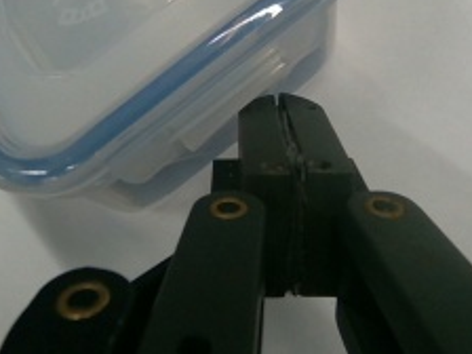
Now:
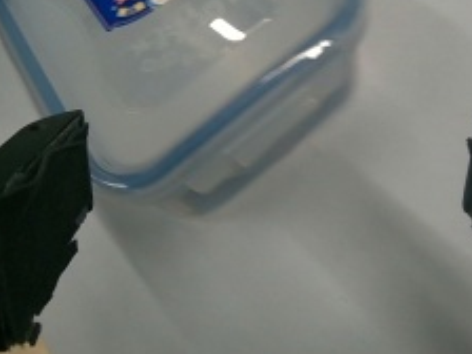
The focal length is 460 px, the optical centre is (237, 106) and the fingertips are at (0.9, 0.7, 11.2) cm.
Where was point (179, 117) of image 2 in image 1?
[111, 85]
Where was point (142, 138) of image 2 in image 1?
[58, 110]
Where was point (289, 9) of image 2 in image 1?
out of view
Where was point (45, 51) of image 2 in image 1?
out of view
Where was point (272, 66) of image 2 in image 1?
[230, 18]
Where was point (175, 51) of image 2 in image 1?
out of view
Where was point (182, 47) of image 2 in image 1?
out of view
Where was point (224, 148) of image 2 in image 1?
[165, 125]
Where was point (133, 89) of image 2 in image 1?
[49, 47]
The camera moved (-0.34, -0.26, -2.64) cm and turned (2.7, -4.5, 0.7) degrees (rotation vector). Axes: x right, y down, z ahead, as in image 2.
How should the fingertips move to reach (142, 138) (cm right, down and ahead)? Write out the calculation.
Match in image 1: (58, 110)
Lens distortion: small
Without the rotation = (58, 110) rotated by (-2.7, 4.5, -0.7) degrees = (98, 133)
Disparity in x = 98 - 142 = -44 px
Pixels from centre = 98 - 237 = -139 px
Depth = (focal length * move right - pixels from centre * move ahead) / disparity = (460 * (-0.34) - (-139) * (-2.64)) / (-44) = (-156.4 - 366.96) / (-44) = -523.36 / (-44) = 11.9 cm
Right of the camera = (x - centre x) * depth / focal length = (142 - 237) * 11.9 / 460 = -2.5 cm
Down from the camera = (y - centre y) * depth / focal length = (138 - 106) * 11.9 / 460 = 0.8 cm
Offset = (right, down, depth) - fingertips = (-2.5, 0.8, 11.9) - (0.9, 0.7, 11.2) = (-3.4, 0.1, 0.7) cm
Between the fingers? maybe
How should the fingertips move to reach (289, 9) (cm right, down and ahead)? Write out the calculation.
Match in image 1: out of view, so can't triangulate
Estimated depth ~ 12.1 cm
Right of the camera = (x - centre x) * depth / focal length = (289 - 237) * 12.1 / 460 = 1.4 cm
Down from the camera = (y - centre y) * depth / focal length = (9 - 106) * 12.1 / 460 = -2.6 cm
Offset = (right, down, depth) - fingertips = (1.4, -2.6, 12.1) - (0.9, 0.7, 11.2) = (0.5, -3.3, 0.9) cm
Between the fingers? no
